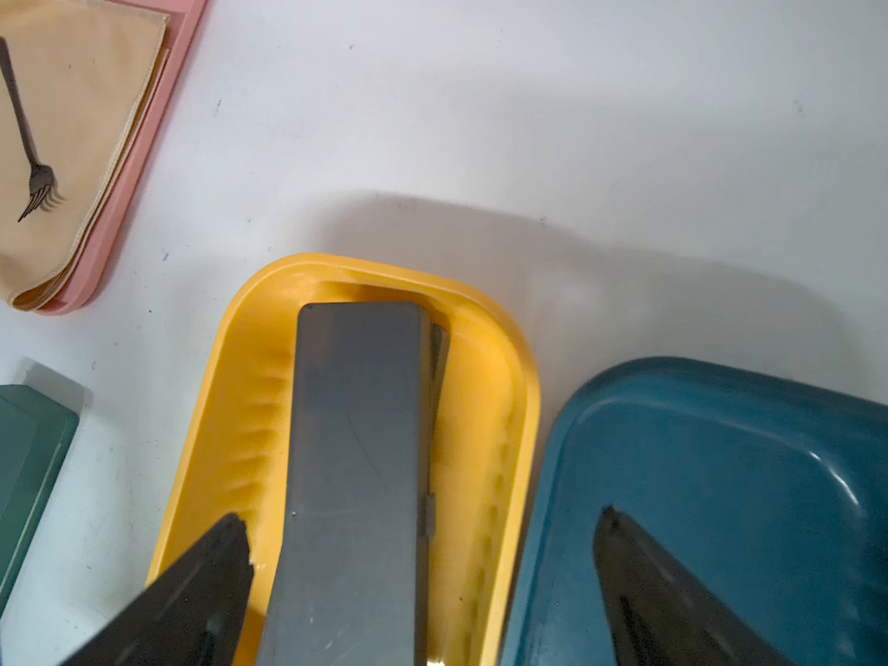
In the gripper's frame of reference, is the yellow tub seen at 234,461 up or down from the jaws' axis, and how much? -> down 85 millimeters
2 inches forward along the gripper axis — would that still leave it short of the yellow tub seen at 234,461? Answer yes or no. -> yes
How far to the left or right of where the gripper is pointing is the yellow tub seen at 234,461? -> left 105 millimeters
